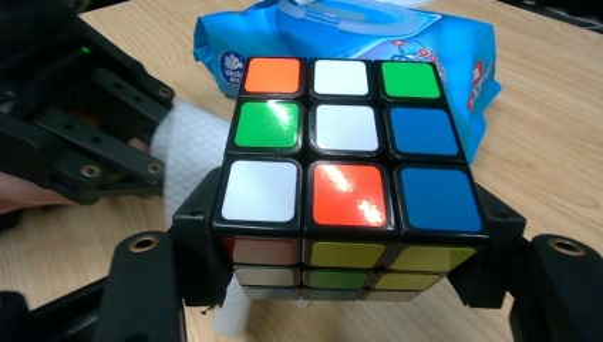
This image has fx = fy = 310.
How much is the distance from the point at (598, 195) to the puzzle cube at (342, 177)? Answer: around 23.6 cm
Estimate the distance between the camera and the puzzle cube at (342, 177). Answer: around 6.0 cm
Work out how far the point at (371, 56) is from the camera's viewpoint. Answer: around 18.4 cm
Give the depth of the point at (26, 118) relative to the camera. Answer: around 11.0 cm
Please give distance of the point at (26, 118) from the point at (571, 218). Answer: around 28.4 cm
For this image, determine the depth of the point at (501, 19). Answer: around 36.9 cm
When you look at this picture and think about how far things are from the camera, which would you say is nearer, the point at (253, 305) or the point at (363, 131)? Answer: the point at (363, 131)
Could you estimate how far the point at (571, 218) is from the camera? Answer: around 19.2 cm
